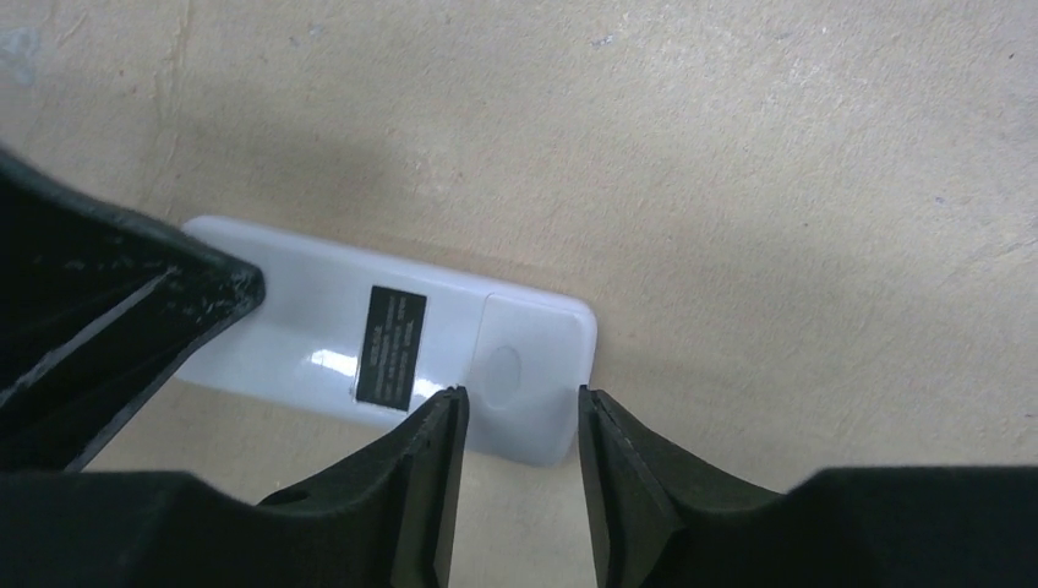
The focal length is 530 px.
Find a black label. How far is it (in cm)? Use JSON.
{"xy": [394, 309], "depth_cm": 15.8}
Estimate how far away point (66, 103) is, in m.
0.171
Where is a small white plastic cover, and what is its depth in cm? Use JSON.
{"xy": [506, 343], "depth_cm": 15.7}
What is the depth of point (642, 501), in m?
0.072
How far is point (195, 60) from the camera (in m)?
0.168
